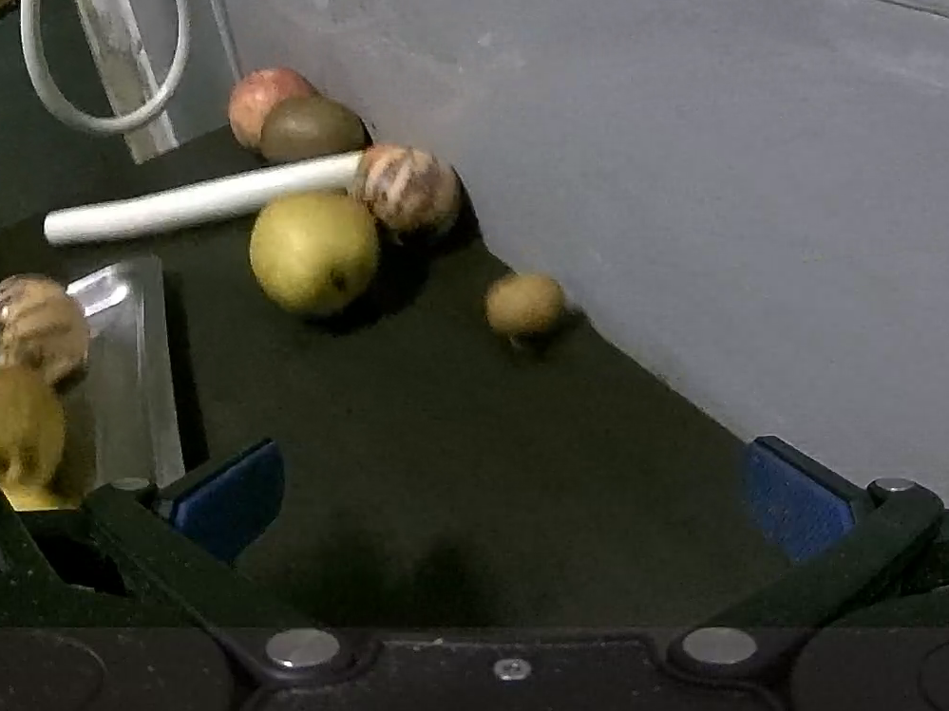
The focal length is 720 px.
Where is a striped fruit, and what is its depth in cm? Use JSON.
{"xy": [410, 191], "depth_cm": 30.1}
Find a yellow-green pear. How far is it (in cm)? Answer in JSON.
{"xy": [313, 252], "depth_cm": 26.7}
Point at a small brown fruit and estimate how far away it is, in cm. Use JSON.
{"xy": [524, 305], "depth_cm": 25.5}
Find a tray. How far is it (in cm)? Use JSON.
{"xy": [140, 340], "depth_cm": 30.2}
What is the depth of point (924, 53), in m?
0.11
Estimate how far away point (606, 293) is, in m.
0.26
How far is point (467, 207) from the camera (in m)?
0.33
